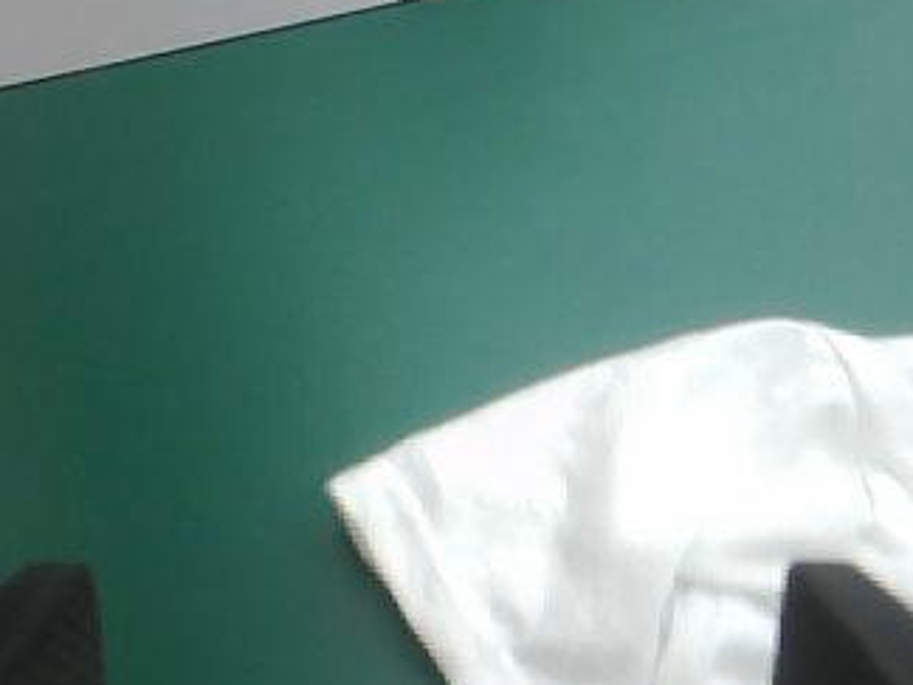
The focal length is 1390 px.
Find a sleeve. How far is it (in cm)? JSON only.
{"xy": [531, 531], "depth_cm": 39.9}
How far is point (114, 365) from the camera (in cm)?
45.0
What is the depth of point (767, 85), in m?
0.476
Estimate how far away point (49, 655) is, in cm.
10.4
